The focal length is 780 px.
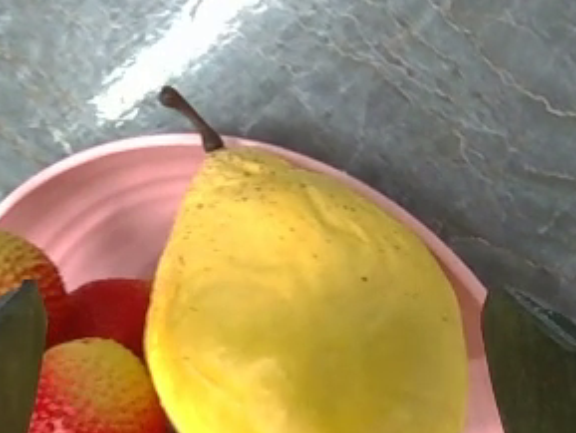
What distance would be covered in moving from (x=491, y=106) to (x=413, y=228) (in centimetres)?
4.2

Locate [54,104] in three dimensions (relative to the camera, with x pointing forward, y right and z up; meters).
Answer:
(0.250, -0.075, 0.036)

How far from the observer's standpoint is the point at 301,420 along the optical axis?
0.512 feet

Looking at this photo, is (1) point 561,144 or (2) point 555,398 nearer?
(2) point 555,398

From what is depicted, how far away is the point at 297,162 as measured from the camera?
0.197 m

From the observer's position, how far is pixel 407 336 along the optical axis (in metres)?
0.158

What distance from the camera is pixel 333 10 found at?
0.708 ft

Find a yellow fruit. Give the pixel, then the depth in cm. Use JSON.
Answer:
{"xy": [307, 330], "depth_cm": 15.4}

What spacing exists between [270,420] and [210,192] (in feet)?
0.174

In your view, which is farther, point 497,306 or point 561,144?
point 561,144

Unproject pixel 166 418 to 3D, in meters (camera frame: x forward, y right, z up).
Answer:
(0.193, -0.030, -0.050)

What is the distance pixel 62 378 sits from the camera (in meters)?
0.183

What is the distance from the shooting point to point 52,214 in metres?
0.236

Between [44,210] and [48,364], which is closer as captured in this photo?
[48,364]

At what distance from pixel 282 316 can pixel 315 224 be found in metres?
0.022

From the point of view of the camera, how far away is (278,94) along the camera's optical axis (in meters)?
0.226

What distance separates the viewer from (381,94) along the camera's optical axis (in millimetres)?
217
